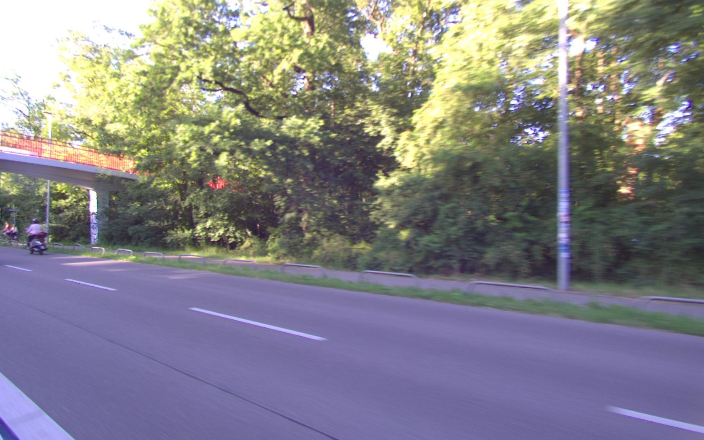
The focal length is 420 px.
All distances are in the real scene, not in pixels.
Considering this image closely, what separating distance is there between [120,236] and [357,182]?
19558mm

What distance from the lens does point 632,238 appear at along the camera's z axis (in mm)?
10537

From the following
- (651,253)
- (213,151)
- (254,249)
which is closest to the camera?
(651,253)

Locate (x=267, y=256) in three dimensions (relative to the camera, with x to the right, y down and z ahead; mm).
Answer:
(-3845, 1597, 18967)

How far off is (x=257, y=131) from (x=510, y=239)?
8.77 metres

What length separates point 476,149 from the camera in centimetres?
1167

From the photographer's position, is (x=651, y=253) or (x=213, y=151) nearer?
(x=651, y=253)

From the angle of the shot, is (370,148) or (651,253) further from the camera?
(370,148)

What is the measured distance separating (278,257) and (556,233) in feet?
34.3

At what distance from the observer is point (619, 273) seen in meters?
10.9

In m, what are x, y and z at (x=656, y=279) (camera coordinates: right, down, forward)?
(7.17, 1.38, 10.48)

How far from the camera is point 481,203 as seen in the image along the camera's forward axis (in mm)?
11966

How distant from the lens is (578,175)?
12.1m

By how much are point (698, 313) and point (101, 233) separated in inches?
1132

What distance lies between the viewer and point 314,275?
11.9 meters

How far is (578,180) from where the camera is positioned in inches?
477

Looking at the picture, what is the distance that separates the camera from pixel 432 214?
12.7 meters

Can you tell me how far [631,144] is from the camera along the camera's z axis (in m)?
13.7

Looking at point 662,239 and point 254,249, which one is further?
point 254,249

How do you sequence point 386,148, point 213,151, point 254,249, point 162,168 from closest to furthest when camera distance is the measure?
1. point 213,151
2. point 386,148
3. point 254,249
4. point 162,168

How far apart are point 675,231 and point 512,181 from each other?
3.79 m

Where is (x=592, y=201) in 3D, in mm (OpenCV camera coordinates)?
(6471, -491, 11800)

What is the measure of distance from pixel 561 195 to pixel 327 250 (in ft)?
24.7
